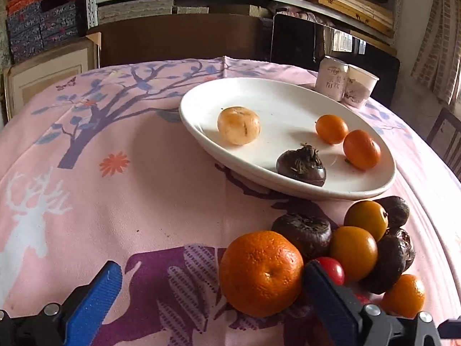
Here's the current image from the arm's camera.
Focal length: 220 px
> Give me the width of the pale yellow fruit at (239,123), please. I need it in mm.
40 millimeters
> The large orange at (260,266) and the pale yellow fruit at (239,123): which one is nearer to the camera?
The large orange
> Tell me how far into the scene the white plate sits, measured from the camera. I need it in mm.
291 millimeters
